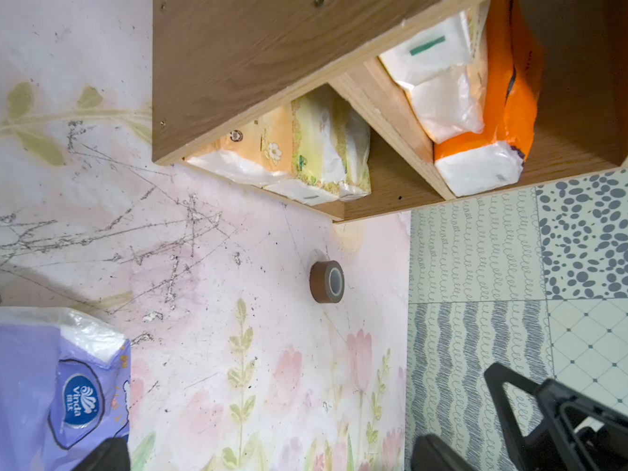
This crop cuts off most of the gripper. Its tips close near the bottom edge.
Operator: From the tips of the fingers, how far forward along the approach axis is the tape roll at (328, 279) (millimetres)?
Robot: 322 mm in the pointing direction.
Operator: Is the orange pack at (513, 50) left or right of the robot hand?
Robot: Right, I think.
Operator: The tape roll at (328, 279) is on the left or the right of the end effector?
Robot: Looks like right.
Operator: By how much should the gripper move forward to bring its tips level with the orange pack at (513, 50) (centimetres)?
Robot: Still 28 cm.
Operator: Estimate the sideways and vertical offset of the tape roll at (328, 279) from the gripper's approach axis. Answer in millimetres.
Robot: You'd move 79 mm right and 112 mm down.
